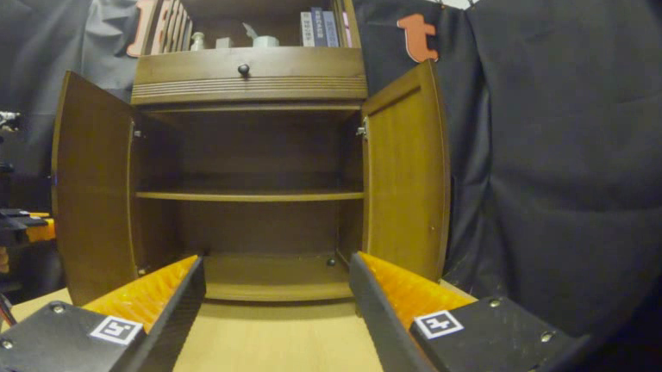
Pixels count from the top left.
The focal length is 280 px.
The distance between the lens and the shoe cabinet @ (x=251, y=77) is 54.2 centimetres.
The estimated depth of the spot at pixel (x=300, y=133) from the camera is 92.2 centimetres.
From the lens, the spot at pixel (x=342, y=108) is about 59.9 centimetres away.
